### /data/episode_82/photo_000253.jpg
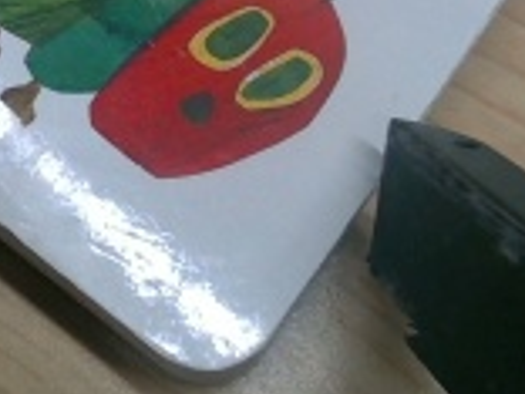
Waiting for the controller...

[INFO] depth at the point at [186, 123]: 4.2 inches
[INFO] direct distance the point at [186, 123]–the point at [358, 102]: 1.0 inches
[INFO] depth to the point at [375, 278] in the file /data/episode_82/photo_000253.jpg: 4.5 inches
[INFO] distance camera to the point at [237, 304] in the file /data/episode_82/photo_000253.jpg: 3.8 inches
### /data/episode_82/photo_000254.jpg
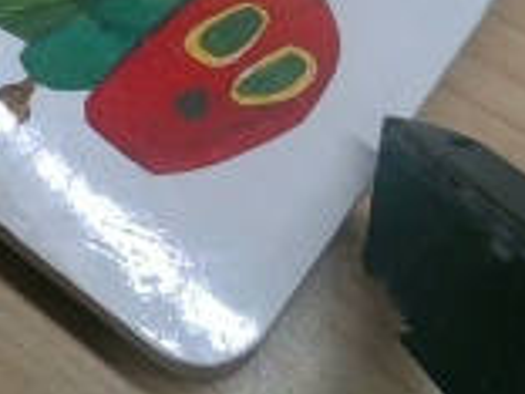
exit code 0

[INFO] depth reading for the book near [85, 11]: 3.9 inches
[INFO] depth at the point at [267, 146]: 3.8 inches
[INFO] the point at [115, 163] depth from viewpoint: 3.6 inches
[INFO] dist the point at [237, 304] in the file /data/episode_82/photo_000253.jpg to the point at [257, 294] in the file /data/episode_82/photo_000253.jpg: 0.1 inches
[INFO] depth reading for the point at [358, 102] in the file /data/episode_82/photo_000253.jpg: 4.5 inches
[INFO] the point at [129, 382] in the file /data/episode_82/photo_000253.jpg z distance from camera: 4.0 inches
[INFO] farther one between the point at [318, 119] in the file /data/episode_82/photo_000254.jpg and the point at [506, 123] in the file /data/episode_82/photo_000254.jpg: The point at [506, 123] in the file /data/episode_82/photo_000254.jpg
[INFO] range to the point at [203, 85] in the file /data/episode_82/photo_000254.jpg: 3.8 inches
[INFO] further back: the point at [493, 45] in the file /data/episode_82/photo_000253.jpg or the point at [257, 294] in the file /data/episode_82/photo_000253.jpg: The point at [493, 45] in the file /data/episode_82/photo_000253.jpg
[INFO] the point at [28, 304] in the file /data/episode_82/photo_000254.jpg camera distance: 4.0 inches
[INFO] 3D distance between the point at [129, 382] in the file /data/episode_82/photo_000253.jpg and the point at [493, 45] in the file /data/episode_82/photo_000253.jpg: 3.3 inches
